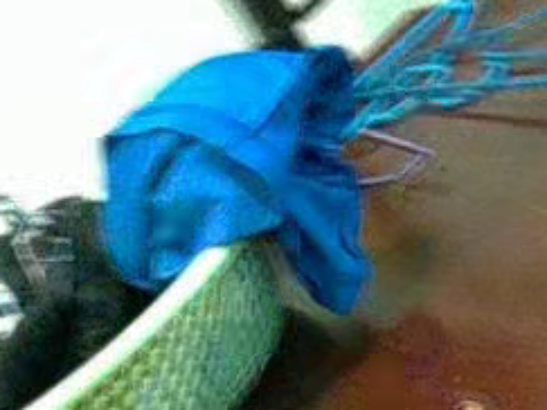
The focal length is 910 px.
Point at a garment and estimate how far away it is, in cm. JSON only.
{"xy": [230, 156], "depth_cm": 43.7}
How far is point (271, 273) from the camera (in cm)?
48.2
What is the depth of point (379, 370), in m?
0.446
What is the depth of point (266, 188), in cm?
43.6
